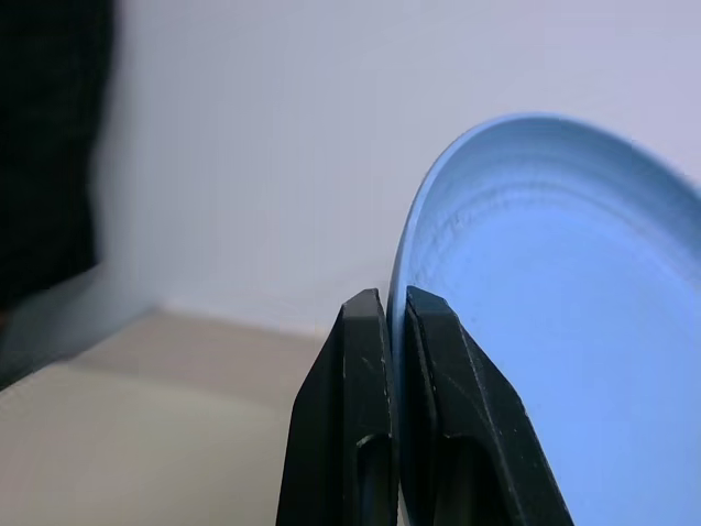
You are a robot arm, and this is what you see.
Tell me the distance between the camera and pixel (464,368). Answer in cm. Just the number.
Answer:
6.9
Camera-to-pixel (423,373) range? Answer in cm. Just the number.
Answer:
6.9
For my depth test, please say which of pixel (360,405) and pixel (477,225) is the farther object.
Answer:
pixel (477,225)
How distant is pixel (435,369) from pixel (477,225)? Answer in cm. Just the number.
Answer:
8.3
Which is the closer of the two, pixel (462,439) or pixel (642,184)?
Answer:
pixel (462,439)
Judging from the image, how far is pixel (360,405) from pixel (464,368)? Answer in cm. Just the number.
Answer:
1.8
So is pixel (435,369) further from the camera than 20 centimeters, would you say? Yes or no?
Answer:
no
How far apart are pixel (462,439) and pixel (642,184) in real space, point to point? Answer in cm. Just the number.
Answer:
16.1
